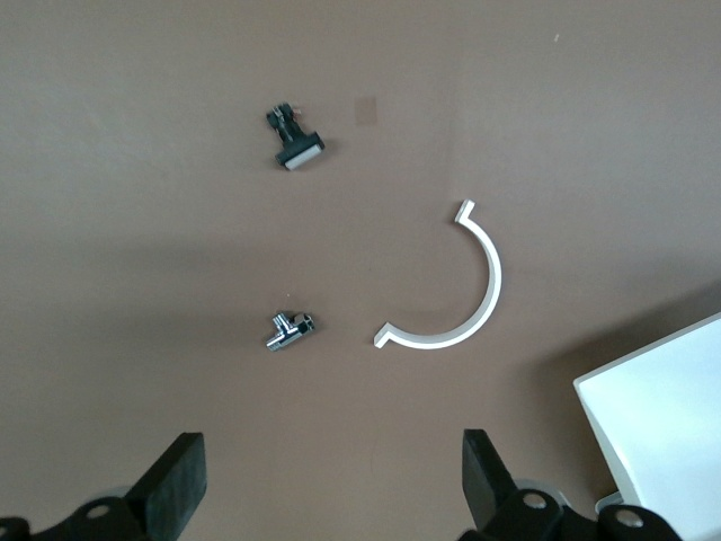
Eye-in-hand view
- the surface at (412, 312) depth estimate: 514 mm
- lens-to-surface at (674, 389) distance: 478 mm
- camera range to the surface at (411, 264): 503 mm
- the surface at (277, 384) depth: 531 mm
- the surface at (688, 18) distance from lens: 453 mm
